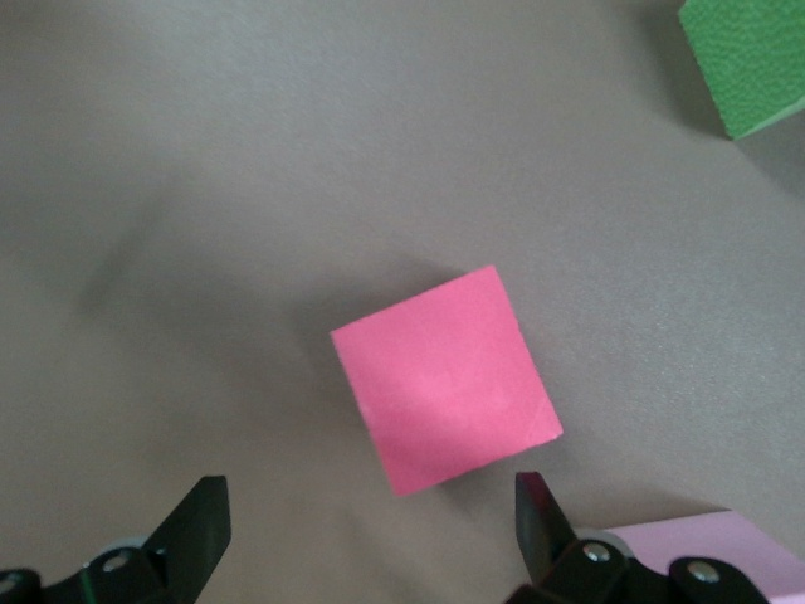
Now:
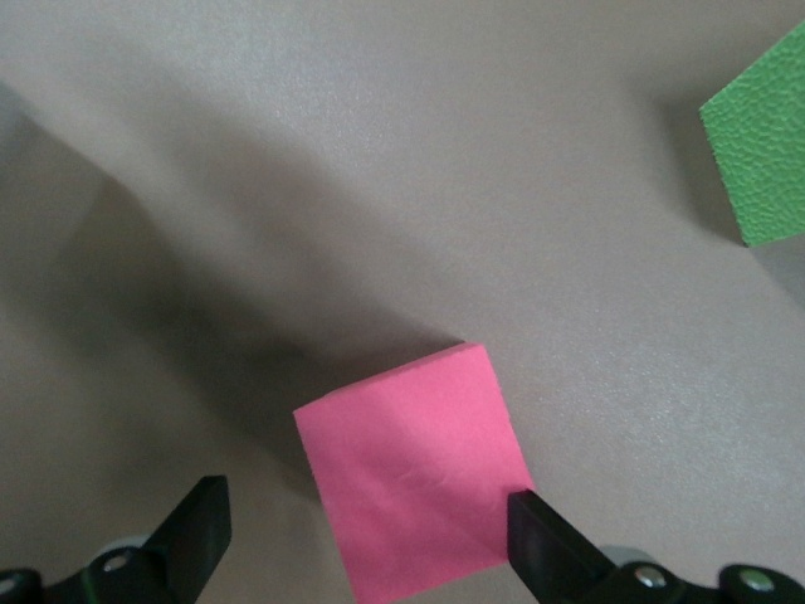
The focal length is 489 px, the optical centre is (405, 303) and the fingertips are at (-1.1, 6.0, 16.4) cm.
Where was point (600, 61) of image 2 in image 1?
out of view
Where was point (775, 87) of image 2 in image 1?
out of view
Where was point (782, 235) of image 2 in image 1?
[761, 121]
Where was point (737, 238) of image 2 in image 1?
[721, 133]
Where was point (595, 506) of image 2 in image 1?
[604, 391]
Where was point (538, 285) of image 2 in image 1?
[537, 196]
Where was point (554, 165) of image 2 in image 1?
[543, 84]
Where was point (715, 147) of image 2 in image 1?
[695, 48]
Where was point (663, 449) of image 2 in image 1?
[664, 335]
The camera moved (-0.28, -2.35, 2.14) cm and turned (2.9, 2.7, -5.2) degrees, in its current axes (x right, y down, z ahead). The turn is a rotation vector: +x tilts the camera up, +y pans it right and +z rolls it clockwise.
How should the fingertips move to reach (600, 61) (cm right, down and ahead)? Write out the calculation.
Same point in image 1: out of view, so can't triangulate
Estimated depth ≈ 20.3 cm
Right of the camera ≈ 8.2 cm
Down from the camera ≈ -10.2 cm
Offset = (right, down, depth) - fingertips = (8.2, -10.2, 20.3) - (-1.1, 6.0, 16.4) = (9.3, -16.2, 3.9) cm
Between the fingers? no
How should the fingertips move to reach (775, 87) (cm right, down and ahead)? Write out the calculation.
Same point in image 1: out of view, so can't triangulate
Estimated depth ≈ 15.6 cm
Right of the camera ≈ 12.0 cm
Down from the camera ≈ -7.0 cm
Offset = (right, down, depth) - fingertips = (12.0, -7.0, 15.6) - (-1.1, 6.0, 16.4) = (13.1, -13.0, -0.8) cm
Between the fingers? no
